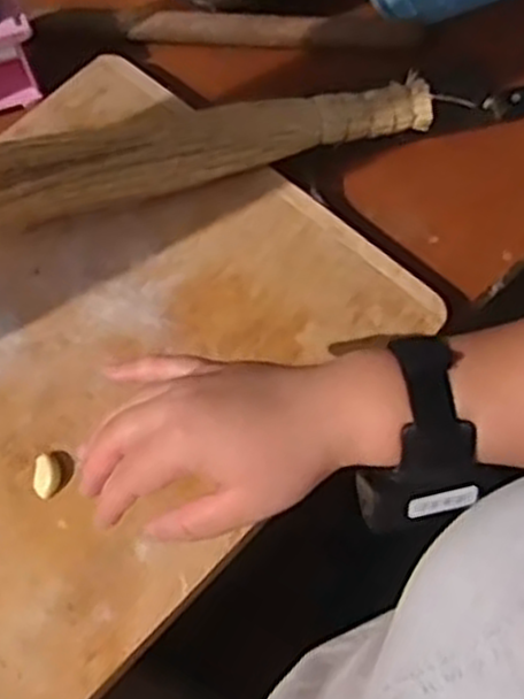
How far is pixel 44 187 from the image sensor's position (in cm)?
68.1

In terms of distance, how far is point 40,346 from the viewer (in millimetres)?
675

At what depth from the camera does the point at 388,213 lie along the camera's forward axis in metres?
0.733

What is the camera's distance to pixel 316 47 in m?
0.797

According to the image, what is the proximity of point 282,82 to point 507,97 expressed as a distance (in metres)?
0.194

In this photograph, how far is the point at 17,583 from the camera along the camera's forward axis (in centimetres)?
60.4

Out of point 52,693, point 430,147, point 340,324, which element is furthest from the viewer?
point 430,147

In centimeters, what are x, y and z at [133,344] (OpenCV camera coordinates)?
(-9.3, -0.4, 67.0)

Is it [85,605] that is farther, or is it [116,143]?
[116,143]

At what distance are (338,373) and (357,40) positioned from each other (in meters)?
0.442

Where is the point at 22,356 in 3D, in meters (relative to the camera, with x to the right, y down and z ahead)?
(-0.175, 0.006, 0.674)

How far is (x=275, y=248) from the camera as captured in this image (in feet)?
2.321

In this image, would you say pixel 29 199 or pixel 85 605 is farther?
pixel 29 199

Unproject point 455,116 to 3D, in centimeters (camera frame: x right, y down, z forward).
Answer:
(16.3, -19.5, 76.9)

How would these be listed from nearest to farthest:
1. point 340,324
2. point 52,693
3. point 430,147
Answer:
point 52,693 < point 340,324 < point 430,147

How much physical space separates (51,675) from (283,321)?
29.1 cm

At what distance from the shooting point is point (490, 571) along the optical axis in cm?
30.9

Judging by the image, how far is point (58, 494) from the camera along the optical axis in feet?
2.059

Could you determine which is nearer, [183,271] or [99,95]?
[183,271]

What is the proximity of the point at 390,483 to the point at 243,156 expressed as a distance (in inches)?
12.84

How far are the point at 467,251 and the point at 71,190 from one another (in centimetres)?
30.8

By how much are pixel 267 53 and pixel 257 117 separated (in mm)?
140

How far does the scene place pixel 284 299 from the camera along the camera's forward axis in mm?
691
